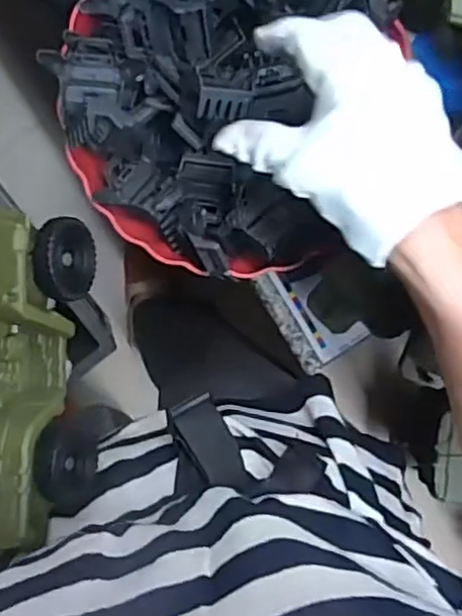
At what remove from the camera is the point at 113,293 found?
4.232 ft

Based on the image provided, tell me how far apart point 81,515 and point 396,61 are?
0.308 metres

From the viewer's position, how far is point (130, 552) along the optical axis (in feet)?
0.966

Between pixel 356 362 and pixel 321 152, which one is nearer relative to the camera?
pixel 321 152

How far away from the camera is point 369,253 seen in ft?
1.155

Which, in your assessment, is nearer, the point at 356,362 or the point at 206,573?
the point at 206,573

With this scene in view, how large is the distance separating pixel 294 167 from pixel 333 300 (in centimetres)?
18.3

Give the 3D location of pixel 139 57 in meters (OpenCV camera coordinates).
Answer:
(-0.062, -0.164, 0.442)

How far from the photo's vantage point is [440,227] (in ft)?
1.100

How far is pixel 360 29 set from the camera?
1.190ft

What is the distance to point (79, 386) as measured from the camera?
1.121 metres

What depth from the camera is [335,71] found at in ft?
1.147

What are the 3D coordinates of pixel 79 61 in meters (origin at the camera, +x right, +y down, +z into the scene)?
(-0.103, -0.166, 0.449)

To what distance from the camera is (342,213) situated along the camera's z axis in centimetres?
35.2

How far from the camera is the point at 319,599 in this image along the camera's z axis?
23.2 cm

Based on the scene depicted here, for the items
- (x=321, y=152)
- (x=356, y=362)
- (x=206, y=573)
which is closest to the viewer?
(x=206, y=573)

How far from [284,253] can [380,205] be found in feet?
0.495

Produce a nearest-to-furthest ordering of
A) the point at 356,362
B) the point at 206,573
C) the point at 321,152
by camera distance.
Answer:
the point at 206,573
the point at 321,152
the point at 356,362

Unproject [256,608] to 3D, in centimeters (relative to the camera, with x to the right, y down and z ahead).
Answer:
(0.8, 10.7, 23.5)

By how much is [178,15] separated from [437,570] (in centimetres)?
35.3

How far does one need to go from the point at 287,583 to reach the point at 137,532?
0.093 meters

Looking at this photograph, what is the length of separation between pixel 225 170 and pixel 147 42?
9.6 cm
